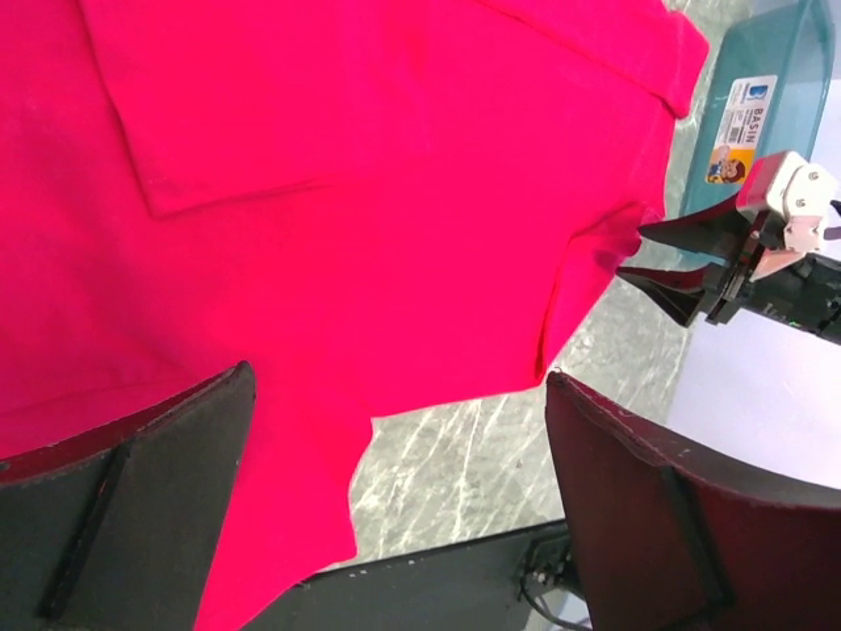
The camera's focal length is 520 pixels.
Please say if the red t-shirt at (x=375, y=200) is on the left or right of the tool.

left

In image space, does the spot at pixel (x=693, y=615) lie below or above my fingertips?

below

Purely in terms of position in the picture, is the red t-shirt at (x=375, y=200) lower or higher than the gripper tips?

higher

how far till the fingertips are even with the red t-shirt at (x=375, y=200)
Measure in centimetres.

16.7

